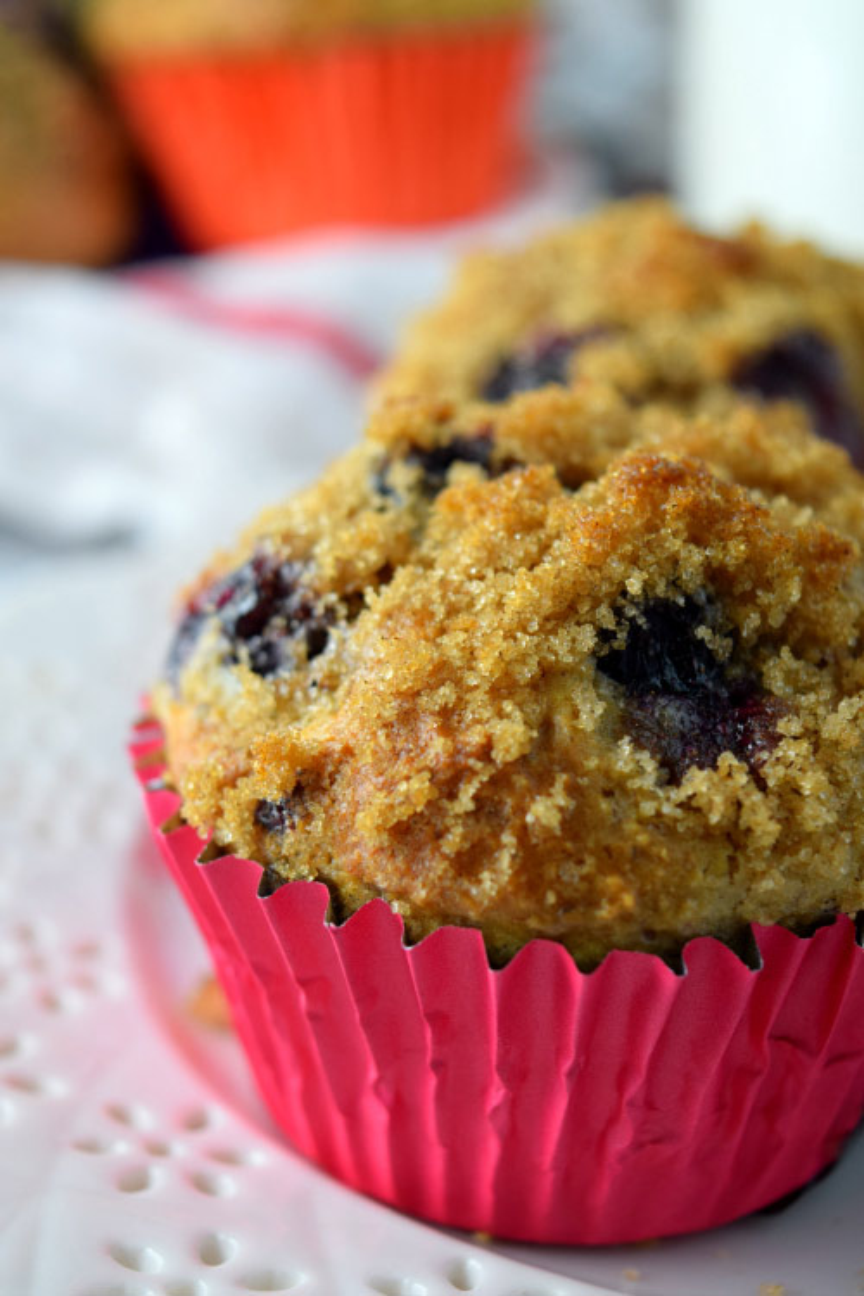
I want to know how far the pleated paper liner seen at (332, 130) is from the camera.
(A) 650 millimetres
(B) 323 millimetres
Answer:
B
How much distance separates the camera from the blueberry seen at (688, 692)?
(A) 152 millimetres
(B) 244 millimetres
(C) 392 millimetres
(D) 95 millimetres
Answer:
A
How far back from the lens is the surface at (239, 139)?
(A) 638 millimetres
(B) 325 millimetres
Answer:
B
Depth-wise, the surface at (92, 842) or the surface at (671, 952): which comes first?
(A) the surface at (92, 842)
(B) the surface at (671, 952)
Answer:
B
Estimate the camera's range to the surface at (223, 420).
(A) 789 millimetres
(B) 1325 millimetres
(C) 470 millimetres
(D) 280 millimetres
Answer:
D
Tell me how far it is between the blueberry seen at (688, 692) and the pleated paper liner seen at (332, 130).
(A) 61 millimetres
(B) 34 millimetres
(C) 109 millimetres
(D) 195 millimetres
Answer:
D
